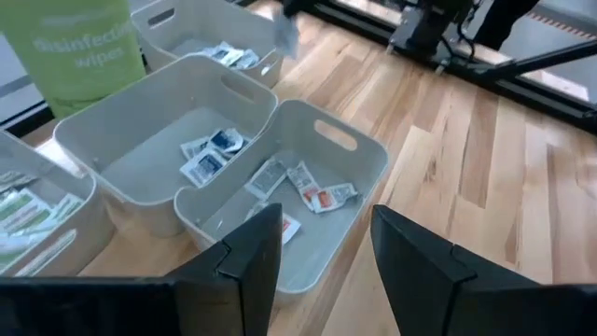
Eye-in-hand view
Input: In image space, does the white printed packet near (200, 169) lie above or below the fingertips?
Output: Above.
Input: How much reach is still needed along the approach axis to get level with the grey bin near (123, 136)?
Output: 24.1 cm.
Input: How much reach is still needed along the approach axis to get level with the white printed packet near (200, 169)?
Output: 23.2 cm.
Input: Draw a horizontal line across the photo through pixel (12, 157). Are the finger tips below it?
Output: Yes.
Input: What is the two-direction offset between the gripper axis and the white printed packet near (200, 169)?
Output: Left: 12.8 cm / down: 6.3 cm.
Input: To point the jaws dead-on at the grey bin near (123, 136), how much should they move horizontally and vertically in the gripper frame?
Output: Left: 21.5 cm / down: 2.6 cm.
